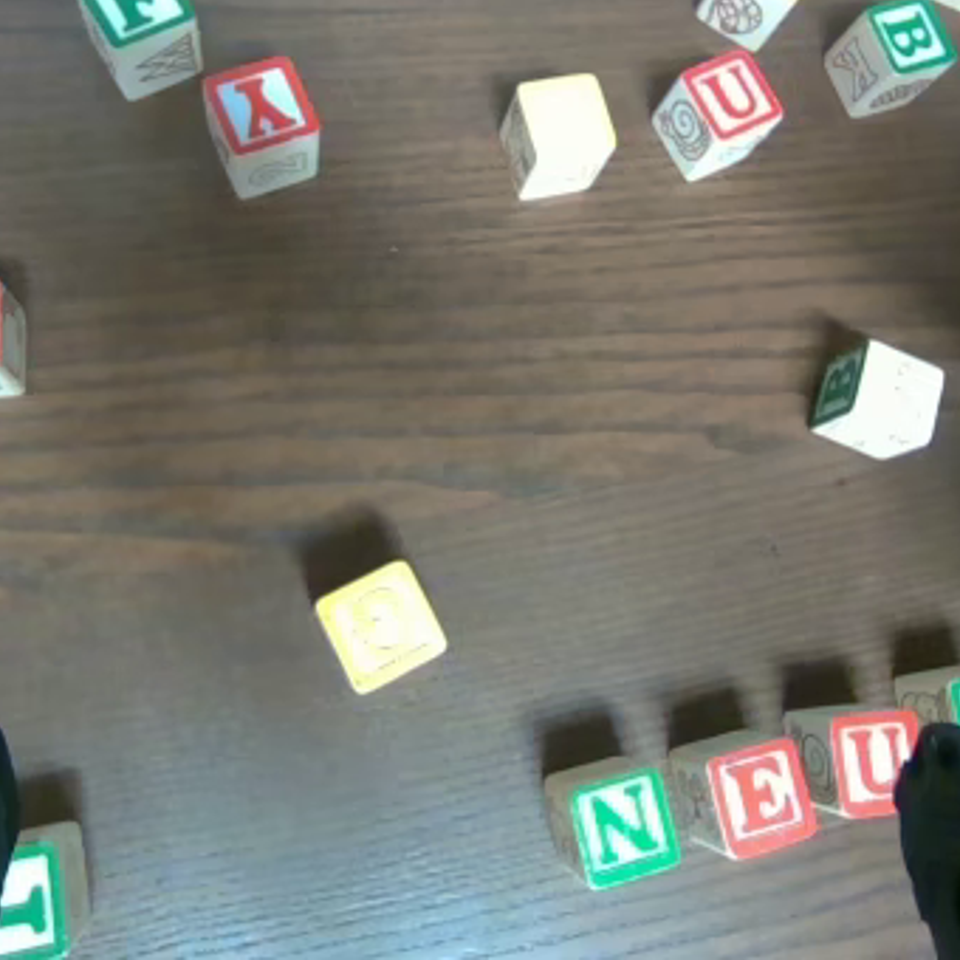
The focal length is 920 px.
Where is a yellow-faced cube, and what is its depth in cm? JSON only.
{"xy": [382, 631], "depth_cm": 27.0}
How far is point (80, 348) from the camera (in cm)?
30.1
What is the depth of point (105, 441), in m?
0.296
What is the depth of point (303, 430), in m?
0.308
